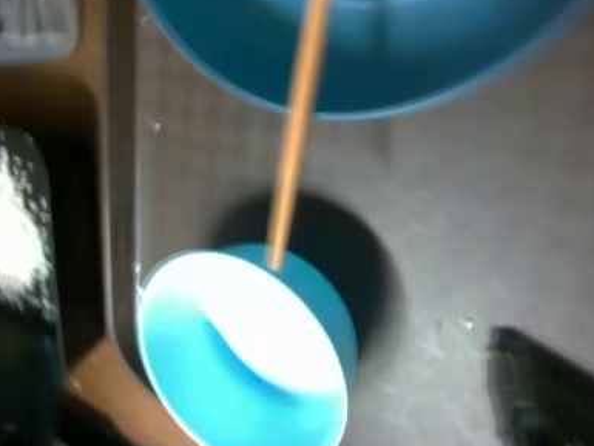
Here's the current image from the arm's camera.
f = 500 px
how far is the wooden chopstick at <309, 48> away from the gripper tips
I need it in cm.
15.5 centimetres
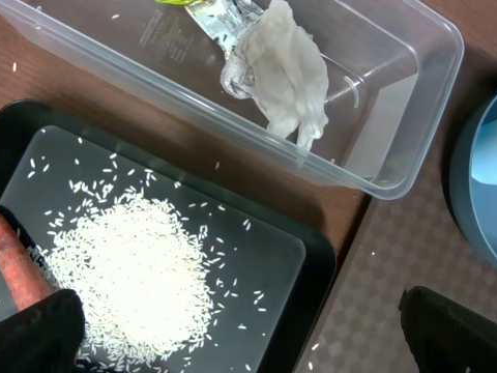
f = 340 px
how far is the carrot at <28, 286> away from the gripper tips
I need it in cm.
21.5 centimetres
